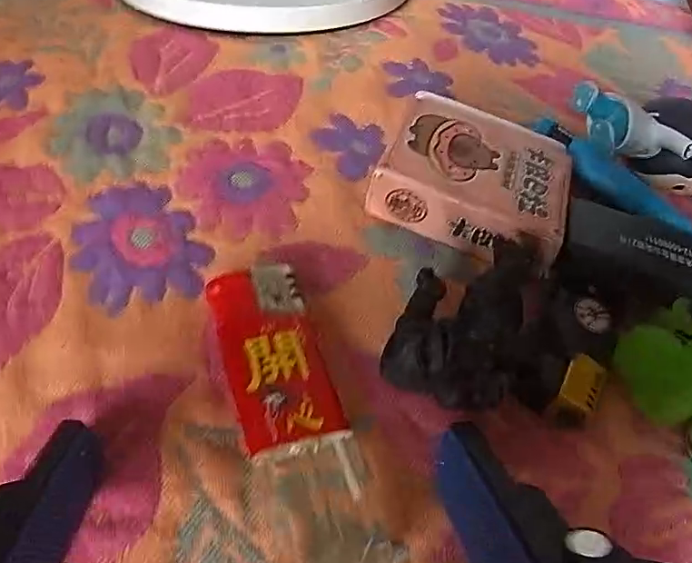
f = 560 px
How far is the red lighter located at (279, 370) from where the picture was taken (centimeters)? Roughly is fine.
12 cm
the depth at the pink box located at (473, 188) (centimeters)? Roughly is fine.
15 cm
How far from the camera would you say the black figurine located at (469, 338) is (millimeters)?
124 mm
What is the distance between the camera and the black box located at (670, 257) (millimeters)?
139 mm
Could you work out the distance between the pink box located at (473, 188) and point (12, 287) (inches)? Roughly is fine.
5 in
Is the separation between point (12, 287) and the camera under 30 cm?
yes
